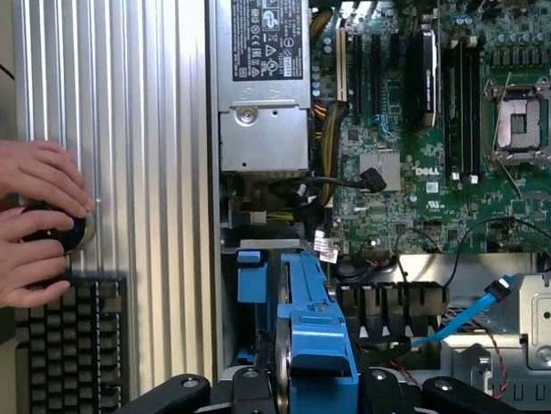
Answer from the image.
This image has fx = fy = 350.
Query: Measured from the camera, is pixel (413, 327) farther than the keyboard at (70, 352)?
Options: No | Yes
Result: No
